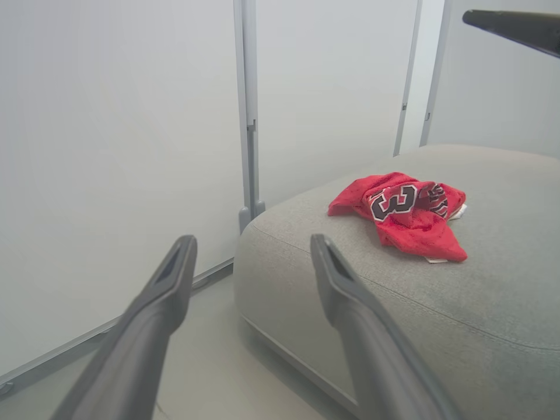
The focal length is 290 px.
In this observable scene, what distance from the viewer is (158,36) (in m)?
0.558

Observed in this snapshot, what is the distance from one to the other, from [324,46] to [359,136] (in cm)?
49.4

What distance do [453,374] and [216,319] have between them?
23.09 inches

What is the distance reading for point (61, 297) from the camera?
1.847ft

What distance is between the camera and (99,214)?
573 millimetres

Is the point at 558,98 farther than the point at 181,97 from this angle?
Yes

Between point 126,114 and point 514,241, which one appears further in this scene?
point 126,114

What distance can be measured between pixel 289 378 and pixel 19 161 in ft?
2.208

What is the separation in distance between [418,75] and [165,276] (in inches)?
62.48

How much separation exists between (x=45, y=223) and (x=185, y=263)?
0.586m

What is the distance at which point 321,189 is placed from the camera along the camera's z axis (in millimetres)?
689

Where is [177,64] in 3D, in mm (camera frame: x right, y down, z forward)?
(-227, -324, 608)

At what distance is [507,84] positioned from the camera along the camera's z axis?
3.536 feet

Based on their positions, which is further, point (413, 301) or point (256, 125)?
point (256, 125)

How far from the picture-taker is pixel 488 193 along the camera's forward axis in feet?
2.034

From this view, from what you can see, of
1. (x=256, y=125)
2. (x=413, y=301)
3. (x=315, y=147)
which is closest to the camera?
(x=413, y=301)

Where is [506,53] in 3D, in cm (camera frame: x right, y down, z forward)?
(82.5, -57.0, 105.3)

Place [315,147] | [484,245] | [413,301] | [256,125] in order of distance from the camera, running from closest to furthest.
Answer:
[413,301], [484,245], [256,125], [315,147]

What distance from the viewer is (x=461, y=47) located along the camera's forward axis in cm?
117.3

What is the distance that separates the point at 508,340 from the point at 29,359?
2.706 feet

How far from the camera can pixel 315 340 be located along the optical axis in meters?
0.486

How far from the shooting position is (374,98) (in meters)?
1.352

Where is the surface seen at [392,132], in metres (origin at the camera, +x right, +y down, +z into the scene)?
(0.624, -0.433, 1.639)
